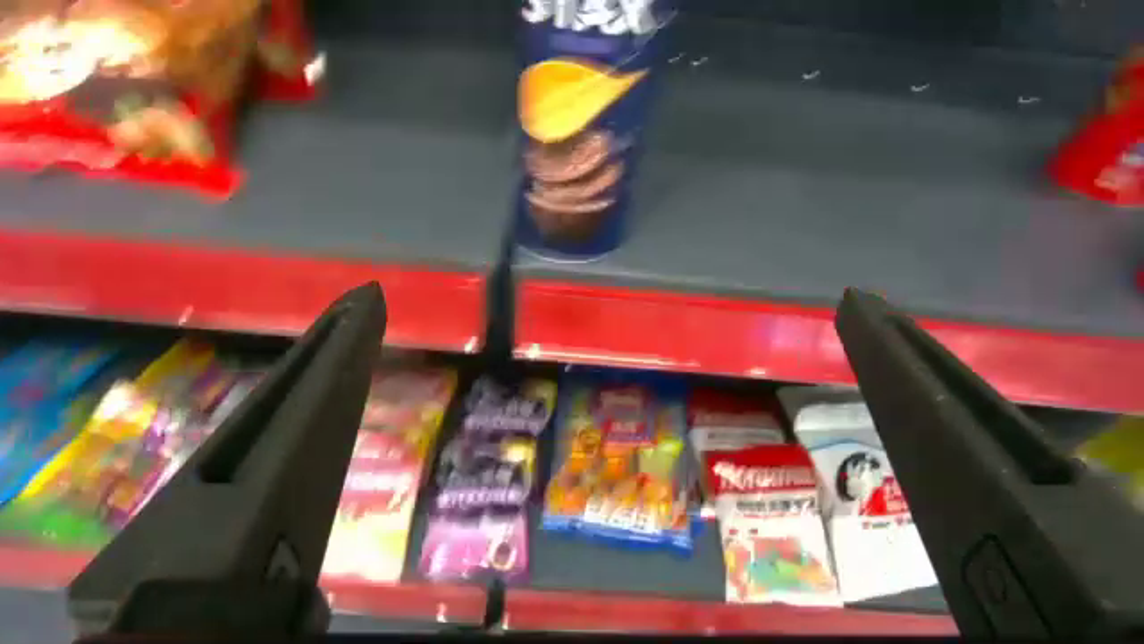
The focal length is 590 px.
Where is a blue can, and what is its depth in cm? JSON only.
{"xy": [594, 38], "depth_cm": 23.3}
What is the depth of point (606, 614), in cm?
59.4
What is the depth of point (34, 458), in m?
0.640
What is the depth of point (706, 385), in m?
0.777
